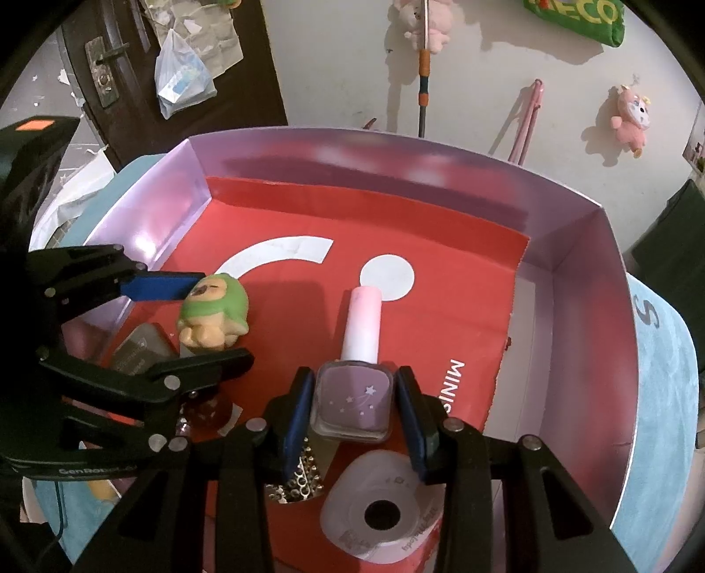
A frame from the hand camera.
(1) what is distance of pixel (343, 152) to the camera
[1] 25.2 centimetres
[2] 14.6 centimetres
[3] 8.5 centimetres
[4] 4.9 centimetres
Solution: 2
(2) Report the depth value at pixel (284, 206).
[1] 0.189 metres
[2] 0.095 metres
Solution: 1
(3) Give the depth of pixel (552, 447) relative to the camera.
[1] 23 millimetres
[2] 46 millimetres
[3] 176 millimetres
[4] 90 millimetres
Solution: 4
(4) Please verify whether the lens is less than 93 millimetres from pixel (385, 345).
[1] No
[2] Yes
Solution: 1
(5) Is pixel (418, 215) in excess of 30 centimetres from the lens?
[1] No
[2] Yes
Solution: 1
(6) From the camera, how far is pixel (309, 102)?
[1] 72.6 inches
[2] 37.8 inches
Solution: 2
